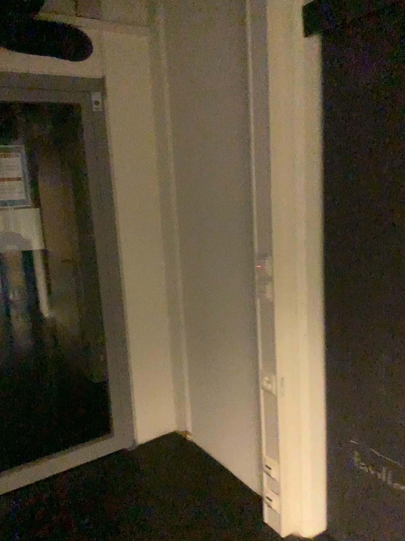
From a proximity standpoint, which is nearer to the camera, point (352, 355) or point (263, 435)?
point (352, 355)

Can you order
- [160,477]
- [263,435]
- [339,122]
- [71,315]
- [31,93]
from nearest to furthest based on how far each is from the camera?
[339,122], [263,435], [31,93], [160,477], [71,315]

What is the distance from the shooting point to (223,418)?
243cm

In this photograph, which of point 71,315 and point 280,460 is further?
point 71,315

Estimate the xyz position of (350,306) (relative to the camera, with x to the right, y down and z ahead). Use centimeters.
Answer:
(55, 15, 166)

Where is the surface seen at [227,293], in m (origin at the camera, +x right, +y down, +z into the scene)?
(0.13, 0.14, 2.21)

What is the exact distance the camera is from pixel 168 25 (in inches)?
90.7

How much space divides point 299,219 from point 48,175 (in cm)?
290

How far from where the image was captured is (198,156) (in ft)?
7.47

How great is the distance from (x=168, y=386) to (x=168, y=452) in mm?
371

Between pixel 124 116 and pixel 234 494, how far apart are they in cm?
203

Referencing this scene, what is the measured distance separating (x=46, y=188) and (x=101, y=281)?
5.94 feet

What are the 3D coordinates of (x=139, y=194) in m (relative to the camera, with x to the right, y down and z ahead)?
(-0.35, -0.40, 2.54)

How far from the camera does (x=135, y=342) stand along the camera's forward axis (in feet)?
8.65

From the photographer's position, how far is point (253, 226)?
1874 millimetres

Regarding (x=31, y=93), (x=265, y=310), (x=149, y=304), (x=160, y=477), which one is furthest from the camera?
(x=149, y=304)

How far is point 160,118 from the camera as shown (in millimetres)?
2502

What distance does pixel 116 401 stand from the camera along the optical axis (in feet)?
8.61

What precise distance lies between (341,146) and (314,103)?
0.19 m

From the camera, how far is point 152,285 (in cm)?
264

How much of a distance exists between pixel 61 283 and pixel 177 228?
1986 mm

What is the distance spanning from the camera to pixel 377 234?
59.8 inches

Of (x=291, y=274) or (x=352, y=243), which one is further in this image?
(x=291, y=274)
